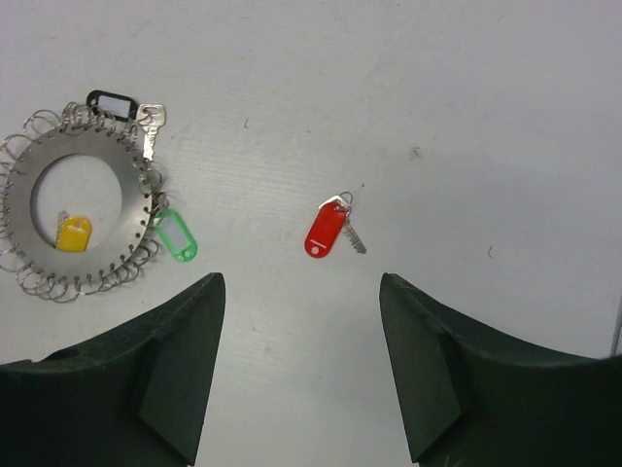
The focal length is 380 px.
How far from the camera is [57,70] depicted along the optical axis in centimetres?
33.9

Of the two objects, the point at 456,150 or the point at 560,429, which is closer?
the point at 560,429

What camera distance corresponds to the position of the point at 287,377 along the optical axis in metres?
0.316

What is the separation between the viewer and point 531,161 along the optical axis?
1.008ft

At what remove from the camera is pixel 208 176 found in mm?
326

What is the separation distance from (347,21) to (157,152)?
0.197m

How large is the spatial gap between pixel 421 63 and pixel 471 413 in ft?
1.014

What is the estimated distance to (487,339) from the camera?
0.263ft

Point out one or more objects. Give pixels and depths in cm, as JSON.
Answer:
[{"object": "key", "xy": [326, 231], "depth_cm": 31.5}]

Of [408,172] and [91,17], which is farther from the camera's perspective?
[91,17]

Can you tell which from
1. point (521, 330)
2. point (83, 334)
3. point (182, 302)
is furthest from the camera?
point (83, 334)

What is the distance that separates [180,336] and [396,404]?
0.263 metres

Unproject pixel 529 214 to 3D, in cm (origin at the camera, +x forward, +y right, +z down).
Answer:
(30.6, 17.7, -1.4)

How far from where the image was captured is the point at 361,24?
0.321m

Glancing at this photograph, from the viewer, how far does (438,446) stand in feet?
0.279

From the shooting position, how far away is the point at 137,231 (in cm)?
31.9

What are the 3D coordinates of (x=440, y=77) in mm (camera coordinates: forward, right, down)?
(315, 109, -128)

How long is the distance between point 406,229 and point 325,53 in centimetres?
16.3
